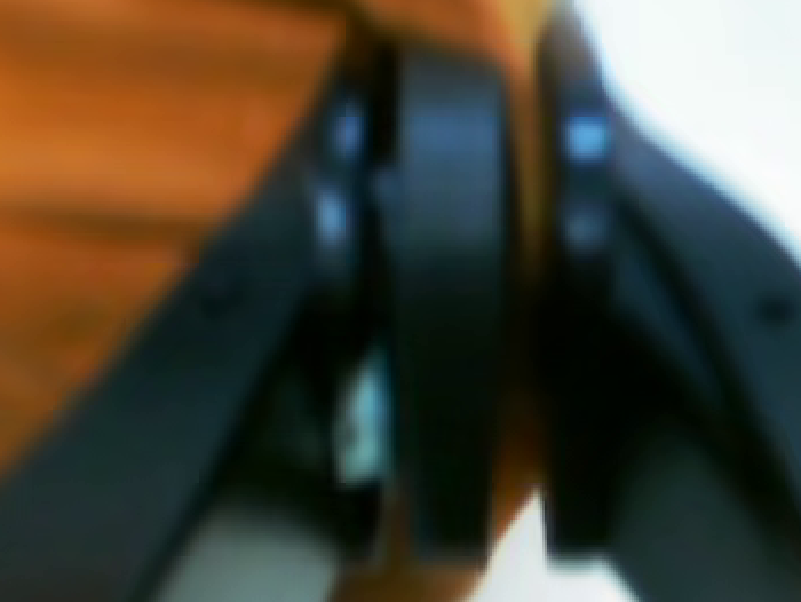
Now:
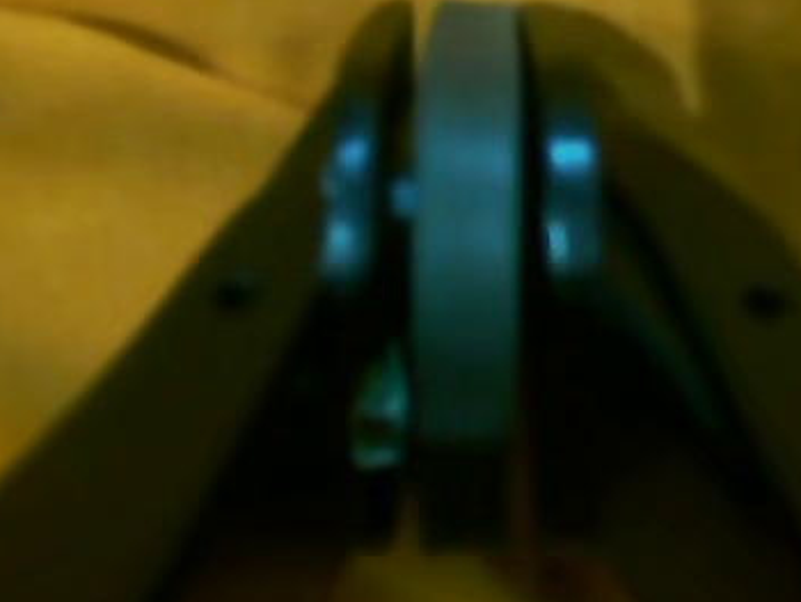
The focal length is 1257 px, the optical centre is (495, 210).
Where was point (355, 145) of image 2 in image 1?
on the gripper
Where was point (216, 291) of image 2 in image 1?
on the gripper
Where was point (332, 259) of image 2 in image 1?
on the gripper
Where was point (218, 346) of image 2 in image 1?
on the gripper
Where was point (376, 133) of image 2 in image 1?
on the gripper
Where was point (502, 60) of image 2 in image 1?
on the gripper
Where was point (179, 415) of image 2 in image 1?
on the gripper
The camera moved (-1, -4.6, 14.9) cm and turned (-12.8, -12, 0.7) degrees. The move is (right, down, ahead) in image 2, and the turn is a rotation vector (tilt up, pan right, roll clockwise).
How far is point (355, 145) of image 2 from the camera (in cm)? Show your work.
Same point in image 1: it moves with the camera, so can't triangulate
Depth ~ 9.3 cm
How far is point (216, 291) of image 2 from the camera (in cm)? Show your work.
Same point in image 1: it moves with the camera, so can't triangulate
Depth ~ 8.3 cm
